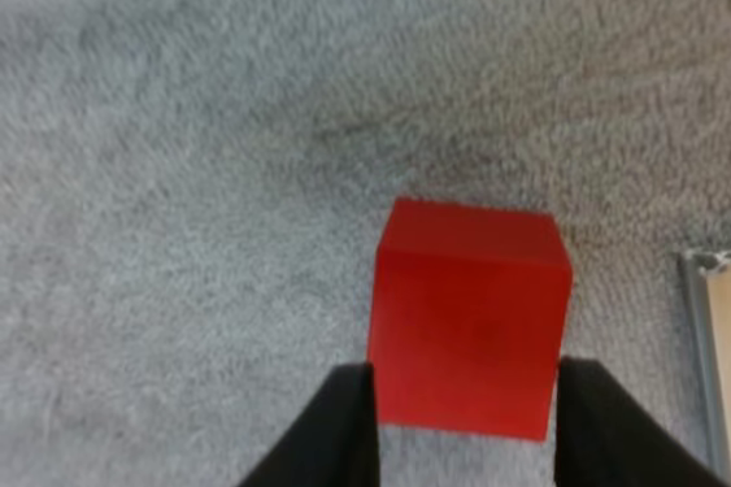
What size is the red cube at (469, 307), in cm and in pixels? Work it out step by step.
Actual size ≈ 5.4 cm
Opposite edges: (456, 430), (481, 208)
Size in the image = √((481 - 456)² + (430 - 208)²) = 223 px
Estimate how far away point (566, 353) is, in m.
0.207
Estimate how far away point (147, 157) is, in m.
0.195
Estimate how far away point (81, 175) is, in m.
0.197
